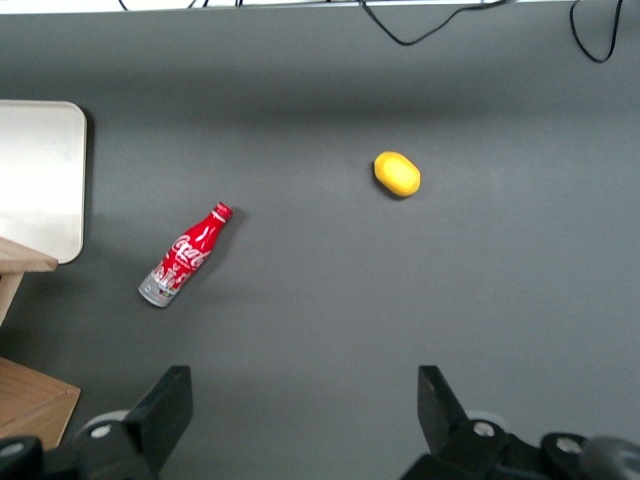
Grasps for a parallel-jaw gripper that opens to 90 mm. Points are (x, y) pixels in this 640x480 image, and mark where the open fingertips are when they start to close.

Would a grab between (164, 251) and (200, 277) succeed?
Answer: Yes

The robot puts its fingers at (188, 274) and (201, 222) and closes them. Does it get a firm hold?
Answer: No

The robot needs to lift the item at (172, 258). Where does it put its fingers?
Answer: [[174, 231], [215, 265]]

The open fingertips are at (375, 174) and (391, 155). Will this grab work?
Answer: No

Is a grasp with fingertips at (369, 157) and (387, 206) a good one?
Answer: No

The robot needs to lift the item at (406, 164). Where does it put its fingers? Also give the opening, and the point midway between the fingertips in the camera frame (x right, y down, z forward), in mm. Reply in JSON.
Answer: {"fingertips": [[382, 193], [408, 157]], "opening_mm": 75, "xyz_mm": [118, -109, 641]}

